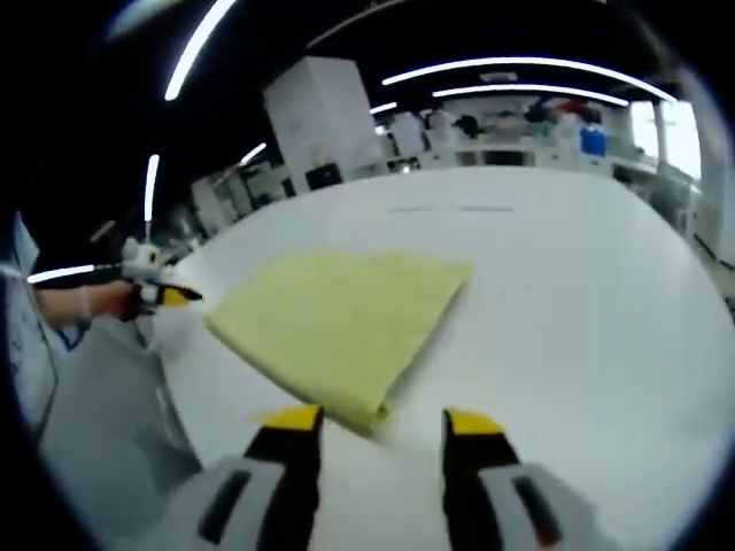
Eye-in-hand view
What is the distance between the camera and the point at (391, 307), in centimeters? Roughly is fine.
24 centimeters or so.

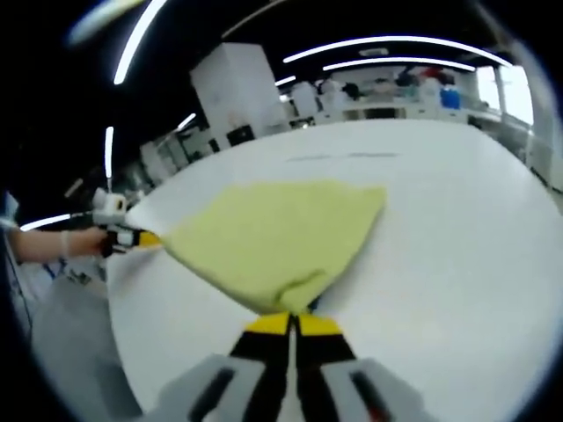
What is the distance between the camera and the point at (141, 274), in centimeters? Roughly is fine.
26 centimeters or so.

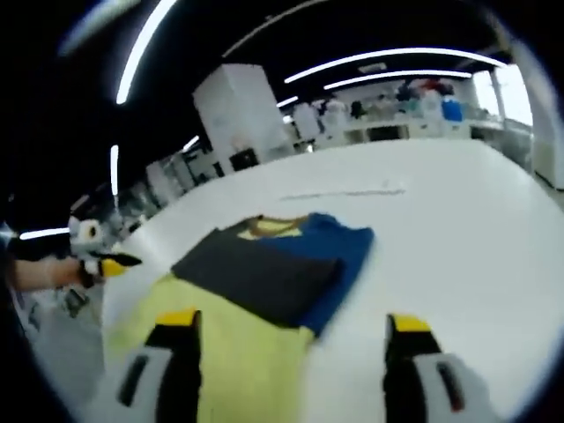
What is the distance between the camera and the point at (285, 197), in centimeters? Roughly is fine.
47 centimeters or so.

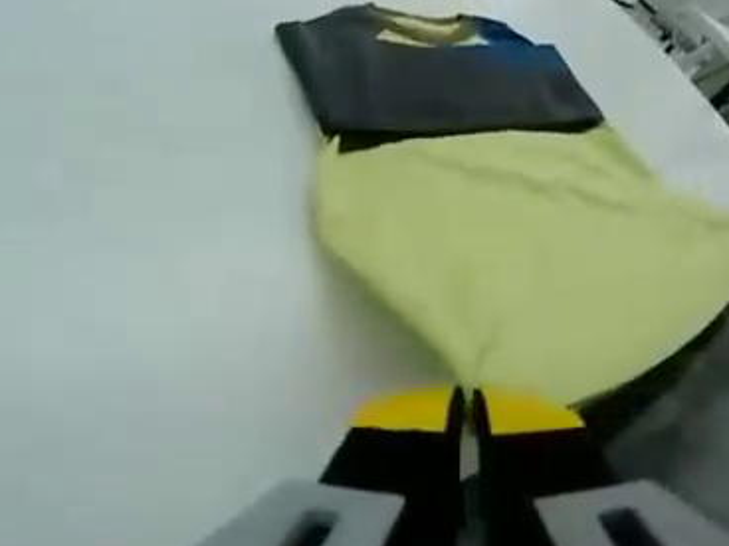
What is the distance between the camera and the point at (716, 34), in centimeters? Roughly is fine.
135 centimeters or so.

